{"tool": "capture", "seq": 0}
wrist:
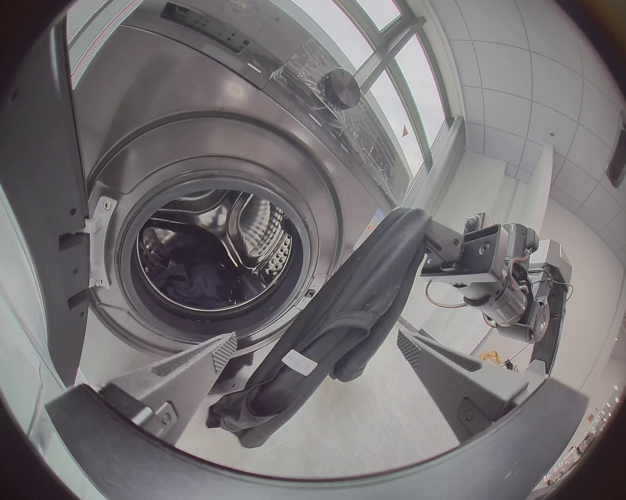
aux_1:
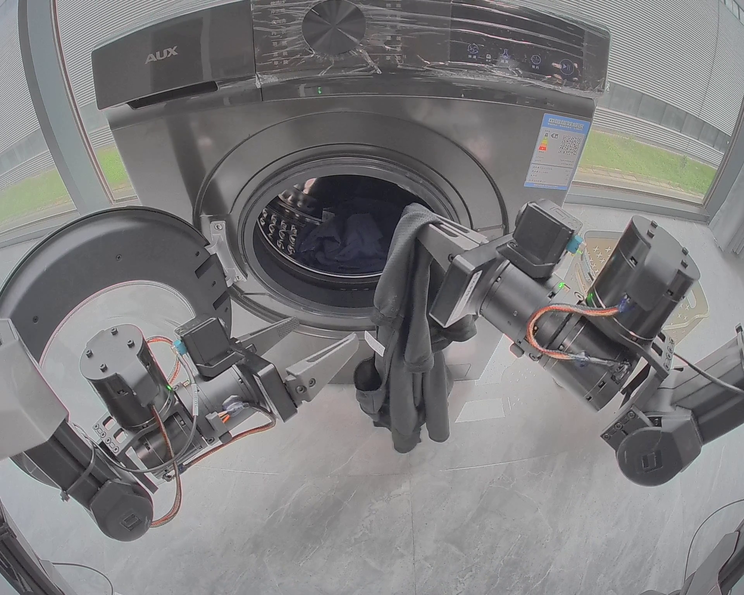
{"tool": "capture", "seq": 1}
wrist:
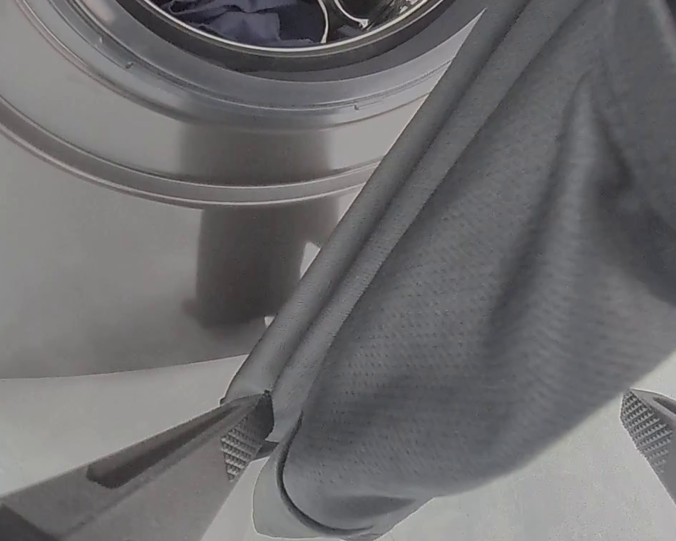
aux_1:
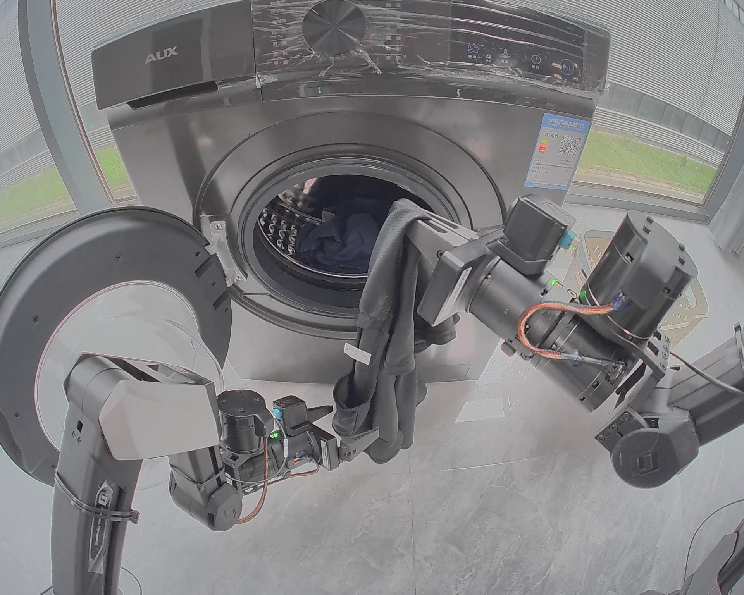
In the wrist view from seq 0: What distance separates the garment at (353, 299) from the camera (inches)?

5.4 inches

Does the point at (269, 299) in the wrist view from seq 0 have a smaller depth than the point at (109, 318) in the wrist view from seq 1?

no

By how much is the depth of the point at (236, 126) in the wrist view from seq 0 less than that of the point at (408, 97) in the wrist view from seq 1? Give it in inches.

3.3 inches

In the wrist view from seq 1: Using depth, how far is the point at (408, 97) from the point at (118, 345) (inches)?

13.0 inches

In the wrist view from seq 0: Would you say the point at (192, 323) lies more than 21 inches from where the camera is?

no

